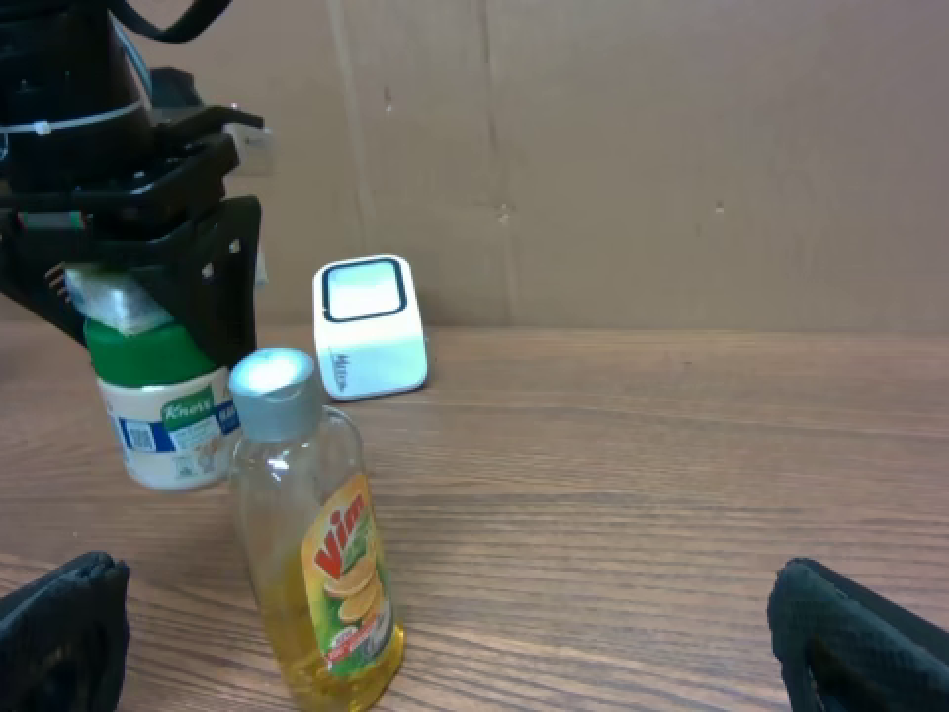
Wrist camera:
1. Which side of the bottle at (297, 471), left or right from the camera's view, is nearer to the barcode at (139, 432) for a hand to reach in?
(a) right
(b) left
b
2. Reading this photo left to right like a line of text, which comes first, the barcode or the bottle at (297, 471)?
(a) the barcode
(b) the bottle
a
